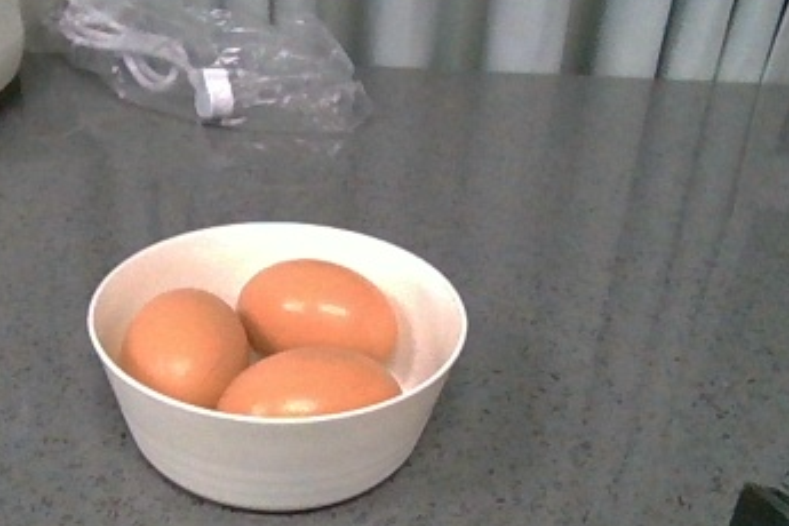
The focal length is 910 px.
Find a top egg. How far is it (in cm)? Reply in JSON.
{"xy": [300, 305], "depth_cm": 30.8}
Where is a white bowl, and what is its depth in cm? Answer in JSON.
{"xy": [264, 465], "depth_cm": 25.2}
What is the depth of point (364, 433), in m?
0.250
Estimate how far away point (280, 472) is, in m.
0.254
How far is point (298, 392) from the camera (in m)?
0.258
